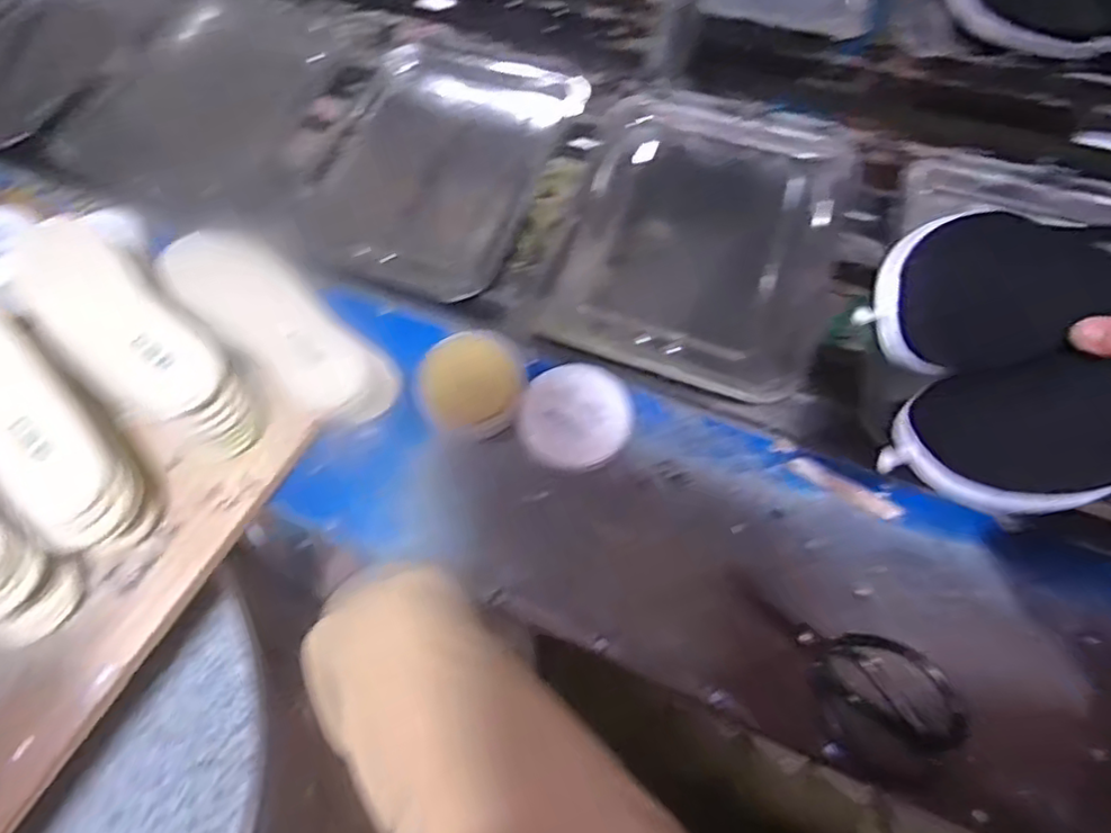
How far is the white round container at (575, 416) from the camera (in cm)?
64.6
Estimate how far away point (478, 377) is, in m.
0.63
